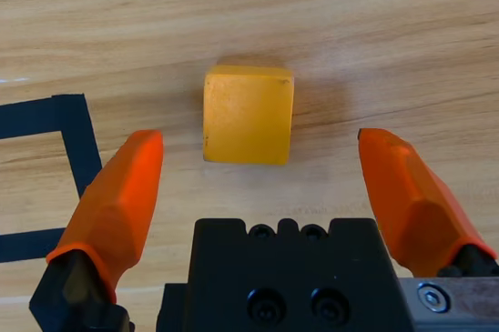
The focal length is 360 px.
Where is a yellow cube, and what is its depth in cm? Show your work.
Pixel: (248, 99)
Opposite edges: (204, 112), (290, 117)
Span in the image = √((290 − 204)² + (117 − 112)²) = 86 px
Actual span ≈ 3.8 cm
Depth = focal length × actual span ÷ span in the image = 360 × 3.8 ÷ 86 = 15.9 cm
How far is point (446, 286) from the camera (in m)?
0.074
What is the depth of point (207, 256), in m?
0.074
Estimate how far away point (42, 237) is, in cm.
22.7
